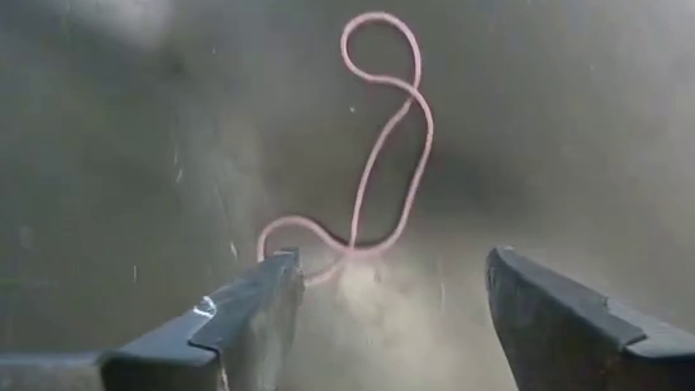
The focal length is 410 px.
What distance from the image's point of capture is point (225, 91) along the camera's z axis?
19.4 centimetres

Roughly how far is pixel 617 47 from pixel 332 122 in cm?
12.7

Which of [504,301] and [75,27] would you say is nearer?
[504,301]

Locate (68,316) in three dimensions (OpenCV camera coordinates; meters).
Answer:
(-0.145, 0.064, 0.217)

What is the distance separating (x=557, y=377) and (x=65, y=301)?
0.774 ft

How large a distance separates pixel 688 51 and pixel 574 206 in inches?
3.13

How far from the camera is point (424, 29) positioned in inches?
7.08

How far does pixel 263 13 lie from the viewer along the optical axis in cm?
18.9

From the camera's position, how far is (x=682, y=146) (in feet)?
0.56

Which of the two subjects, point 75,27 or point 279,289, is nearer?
point 279,289

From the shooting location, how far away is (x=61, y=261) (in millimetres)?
214

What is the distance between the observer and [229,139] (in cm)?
19.6

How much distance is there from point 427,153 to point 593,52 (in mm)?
83

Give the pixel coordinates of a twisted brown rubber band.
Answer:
[374, 153]

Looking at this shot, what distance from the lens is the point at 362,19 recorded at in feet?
0.60

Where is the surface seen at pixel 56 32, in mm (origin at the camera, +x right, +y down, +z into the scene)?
(-141, -79, 203)

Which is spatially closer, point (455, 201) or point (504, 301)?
point (504, 301)

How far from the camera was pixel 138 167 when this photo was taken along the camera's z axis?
0.668 ft
